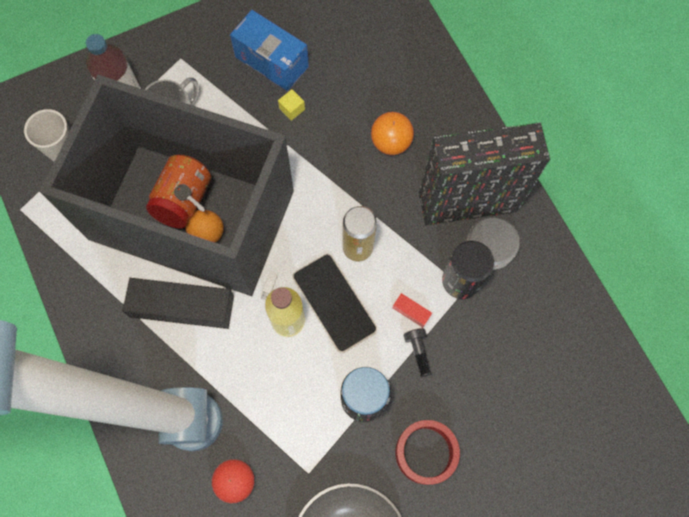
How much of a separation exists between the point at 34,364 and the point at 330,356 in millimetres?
601

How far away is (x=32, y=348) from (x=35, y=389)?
5.006 feet

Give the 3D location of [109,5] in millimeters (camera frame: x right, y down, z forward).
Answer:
(-748, -806, 2430)

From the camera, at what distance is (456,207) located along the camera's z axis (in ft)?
4.07

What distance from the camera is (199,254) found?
110.9cm

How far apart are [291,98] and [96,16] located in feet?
4.49

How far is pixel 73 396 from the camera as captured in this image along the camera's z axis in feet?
2.52

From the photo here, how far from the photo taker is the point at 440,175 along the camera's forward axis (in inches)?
43.49

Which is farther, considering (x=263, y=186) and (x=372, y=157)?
(x=372, y=157)

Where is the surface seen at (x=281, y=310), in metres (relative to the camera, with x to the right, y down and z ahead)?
(-0.093, 0.077, 1.123)

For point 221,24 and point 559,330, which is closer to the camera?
point 559,330

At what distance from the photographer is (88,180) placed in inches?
47.08

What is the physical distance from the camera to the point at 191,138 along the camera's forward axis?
3.996 feet

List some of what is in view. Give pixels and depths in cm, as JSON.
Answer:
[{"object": "key", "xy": [185, 195], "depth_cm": 119.4}, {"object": "box", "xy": [270, 50], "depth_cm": 132.1}]

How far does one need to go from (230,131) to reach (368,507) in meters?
0.61

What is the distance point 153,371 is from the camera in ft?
4.05

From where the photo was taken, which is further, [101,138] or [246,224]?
[101,138]

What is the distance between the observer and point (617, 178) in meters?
2.27
